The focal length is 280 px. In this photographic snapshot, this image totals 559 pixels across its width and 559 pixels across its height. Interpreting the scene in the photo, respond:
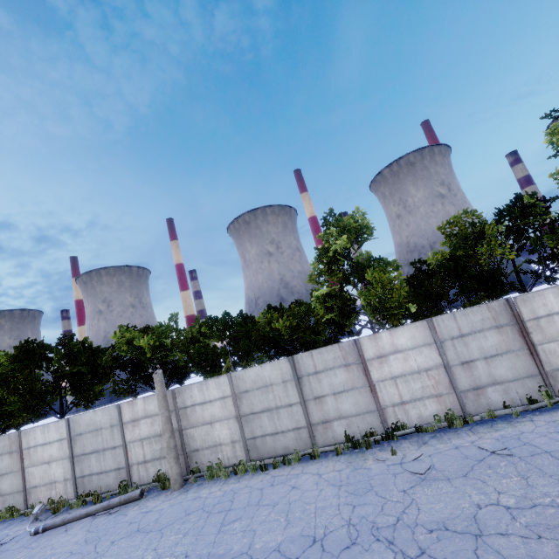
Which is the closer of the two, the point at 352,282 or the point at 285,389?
the point at 285,389

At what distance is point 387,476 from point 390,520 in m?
1.80

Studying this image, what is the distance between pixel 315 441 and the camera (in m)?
10.6

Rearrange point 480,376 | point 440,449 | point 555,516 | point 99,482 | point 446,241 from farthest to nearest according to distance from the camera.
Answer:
point 446,241, point 99,482, point 480,376, point 440,449, point 555,516

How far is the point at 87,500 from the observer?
498 inches

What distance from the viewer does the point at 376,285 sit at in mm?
11953

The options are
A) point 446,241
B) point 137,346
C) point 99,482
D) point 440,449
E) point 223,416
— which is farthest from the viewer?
point 137,346

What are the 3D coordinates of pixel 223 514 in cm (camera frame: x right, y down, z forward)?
(-172, 718, 853)

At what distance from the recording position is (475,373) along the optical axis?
1042cm

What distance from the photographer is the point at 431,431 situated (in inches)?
393

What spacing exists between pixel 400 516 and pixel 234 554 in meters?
4.05

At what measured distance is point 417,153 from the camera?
77.9m

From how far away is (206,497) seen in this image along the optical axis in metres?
9.91

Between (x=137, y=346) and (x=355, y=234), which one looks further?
(x=137, y=346)

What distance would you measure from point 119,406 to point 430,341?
14307 millimetres

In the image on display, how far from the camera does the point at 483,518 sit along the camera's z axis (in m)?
5.73

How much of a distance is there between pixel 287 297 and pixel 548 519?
72.8m

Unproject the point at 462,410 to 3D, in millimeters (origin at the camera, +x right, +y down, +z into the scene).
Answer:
(6777, 4868, 10352)

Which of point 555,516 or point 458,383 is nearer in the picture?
point 555,516

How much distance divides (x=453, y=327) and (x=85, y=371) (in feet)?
76.1

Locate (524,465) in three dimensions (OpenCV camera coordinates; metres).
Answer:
(6.09, 4.61, 6.95)

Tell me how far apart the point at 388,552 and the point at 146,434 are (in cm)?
1129

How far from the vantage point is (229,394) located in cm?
1235
